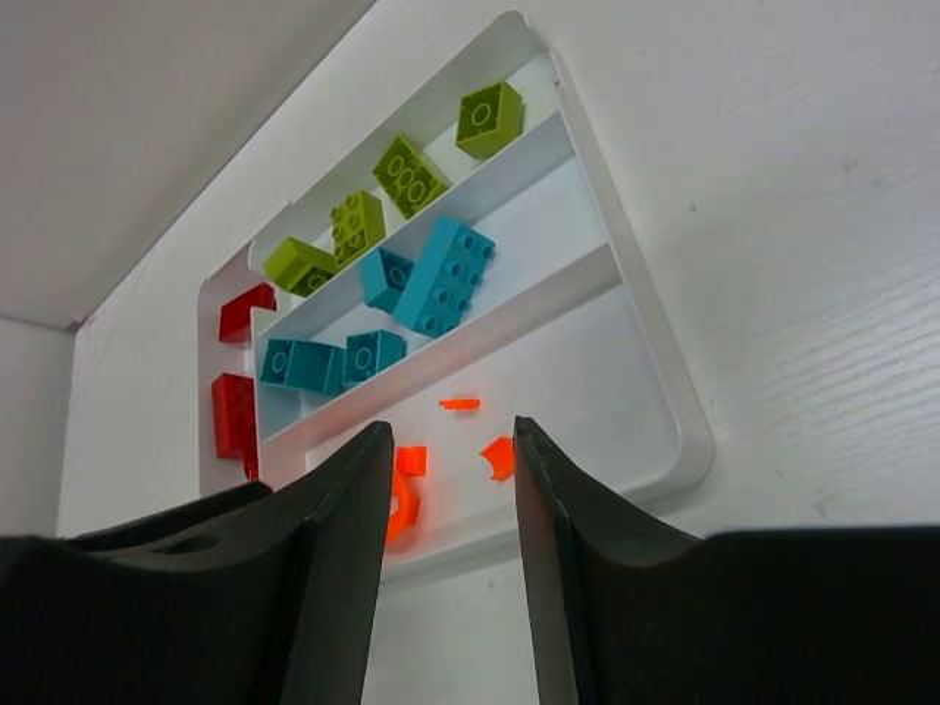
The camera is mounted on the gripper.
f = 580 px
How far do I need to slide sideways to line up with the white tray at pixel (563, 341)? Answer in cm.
right 5.0 cm
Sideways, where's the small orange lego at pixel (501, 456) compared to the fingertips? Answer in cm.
right 2.0 cm
